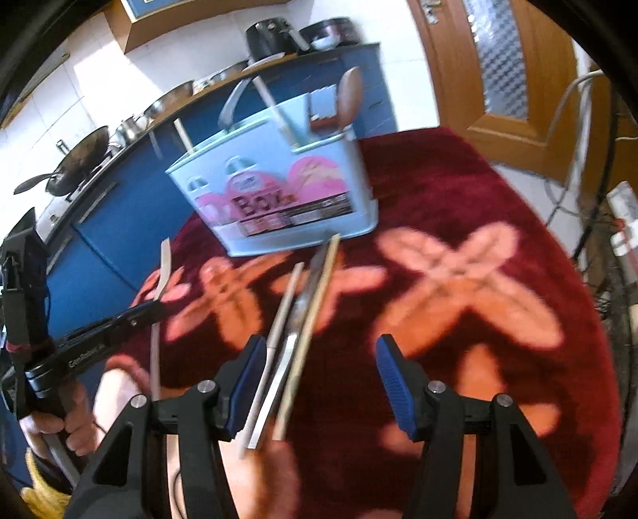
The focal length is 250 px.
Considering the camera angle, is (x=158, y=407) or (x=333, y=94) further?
(x=333, y=94)

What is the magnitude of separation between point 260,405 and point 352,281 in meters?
0.123

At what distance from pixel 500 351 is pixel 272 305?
0.609ft

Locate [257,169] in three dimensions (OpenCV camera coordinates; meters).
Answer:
(-0.055, -0.094, 0.196)

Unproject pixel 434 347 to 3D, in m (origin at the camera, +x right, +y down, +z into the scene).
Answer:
(0.074, 0.045, 0.141)

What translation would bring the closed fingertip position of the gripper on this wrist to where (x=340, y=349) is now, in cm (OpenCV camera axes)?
(1.3, 1.4, 3.7)

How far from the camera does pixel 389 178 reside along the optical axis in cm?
29.6

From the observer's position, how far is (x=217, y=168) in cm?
19.8

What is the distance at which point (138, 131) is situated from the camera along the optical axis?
0.670m

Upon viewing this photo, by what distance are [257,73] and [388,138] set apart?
1.985 feet

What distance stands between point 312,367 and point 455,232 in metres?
0.174

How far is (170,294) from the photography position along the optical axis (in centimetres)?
29.2

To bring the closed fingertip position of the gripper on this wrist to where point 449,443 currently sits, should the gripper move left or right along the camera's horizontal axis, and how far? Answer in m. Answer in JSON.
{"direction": "right", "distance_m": 0.035}

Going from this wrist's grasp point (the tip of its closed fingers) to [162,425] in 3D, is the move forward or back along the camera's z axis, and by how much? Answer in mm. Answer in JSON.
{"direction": "back", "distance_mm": 70}

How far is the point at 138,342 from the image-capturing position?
0.818 feet

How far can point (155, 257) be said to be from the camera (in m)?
0.615

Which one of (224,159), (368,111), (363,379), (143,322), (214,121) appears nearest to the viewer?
(363,379)

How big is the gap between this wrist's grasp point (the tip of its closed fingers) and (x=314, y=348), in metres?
0.047

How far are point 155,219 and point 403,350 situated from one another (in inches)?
28.16

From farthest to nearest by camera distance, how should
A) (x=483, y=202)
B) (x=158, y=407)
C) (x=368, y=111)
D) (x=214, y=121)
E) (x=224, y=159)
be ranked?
(x=368, y=111), (x=214, y=121), (x=483, y=202), (x=224, y=159), (x=158, y=407)

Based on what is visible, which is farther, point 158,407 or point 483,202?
point 483,202

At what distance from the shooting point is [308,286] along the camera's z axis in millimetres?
211

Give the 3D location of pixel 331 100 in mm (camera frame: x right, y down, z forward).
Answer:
(12, -165, 186)

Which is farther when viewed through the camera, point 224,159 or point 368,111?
point 368,111

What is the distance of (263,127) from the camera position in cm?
16.4

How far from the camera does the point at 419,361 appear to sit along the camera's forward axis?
5.48 inches

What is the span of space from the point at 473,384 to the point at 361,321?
0.092 metres
